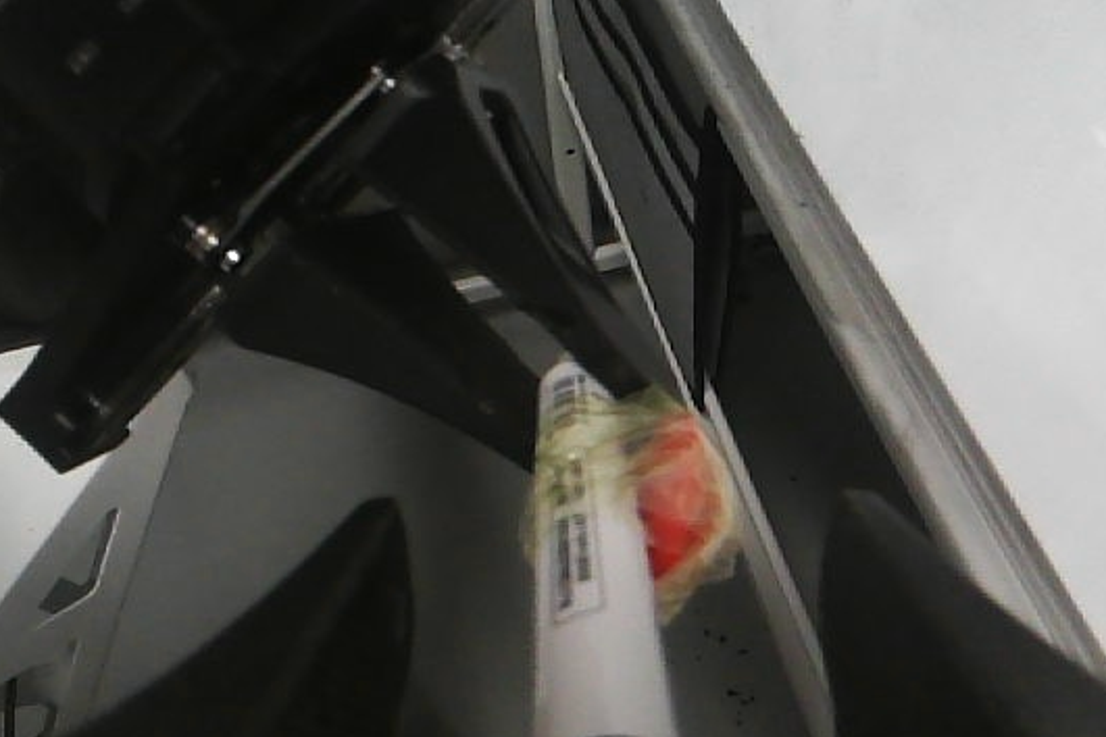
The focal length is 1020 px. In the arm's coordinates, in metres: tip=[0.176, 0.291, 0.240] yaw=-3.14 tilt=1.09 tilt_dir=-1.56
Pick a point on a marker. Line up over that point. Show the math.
Marker: pixel (598, 627)
Spot straight below the gripper: (634, 571)
Gap right in the picture ≈ -0.004 m
Gap up in the picture ≈ -0.009 m
Picture right, in the arm's axes = (cos(yaw), sin(yaw)) = (cos(-3.14), sin(-3.14)) = (-1.000, -0.002)
Picture up, in the arm's axes = (-sin(yaw), cos(yaw)) = (0.002, -1.000)
Move = gap right × picture right + gap up × picture up = -0.004 × (-1.000, -0.002) + (-0.009) × (0.002, -1.000) = (0.004, 0.009) m
Target = tip + move = (0.176, 0.291) + (0.004, 0.009) = (0.180, 0.300) m
Length of the move = √(0.004² + 0.009²) = 0.010 m
Lined up before moving (within 0.02 m)? 0.010 < 0.02, so yes
